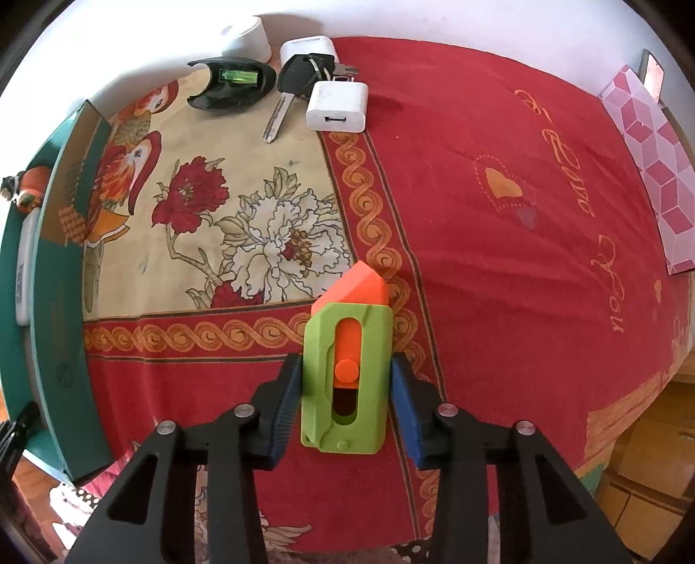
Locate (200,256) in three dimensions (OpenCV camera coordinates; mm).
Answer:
(-84, -21, 135)

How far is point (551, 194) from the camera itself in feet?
0.46

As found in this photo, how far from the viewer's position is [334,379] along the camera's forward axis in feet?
0.36

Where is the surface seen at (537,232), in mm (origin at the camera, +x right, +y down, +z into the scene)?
(122, -39, 136)

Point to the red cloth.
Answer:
[500, 195]

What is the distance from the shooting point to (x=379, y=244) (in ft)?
0.44

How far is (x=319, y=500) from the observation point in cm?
11.8

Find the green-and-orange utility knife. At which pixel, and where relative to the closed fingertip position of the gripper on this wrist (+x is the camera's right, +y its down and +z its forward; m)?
(345, 369), offset (-0.002, -0.005, -0.021)

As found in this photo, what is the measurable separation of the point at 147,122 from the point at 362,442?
28.9 cm

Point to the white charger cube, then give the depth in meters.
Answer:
(337, 106), 0.128 meters

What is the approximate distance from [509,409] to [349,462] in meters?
0.10

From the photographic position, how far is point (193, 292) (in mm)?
133

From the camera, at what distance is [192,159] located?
0.14m

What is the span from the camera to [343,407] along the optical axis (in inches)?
4.33

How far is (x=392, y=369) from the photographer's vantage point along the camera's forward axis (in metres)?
0.11

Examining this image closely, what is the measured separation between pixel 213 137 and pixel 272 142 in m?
0.05

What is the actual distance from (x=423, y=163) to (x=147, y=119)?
0.24 metres
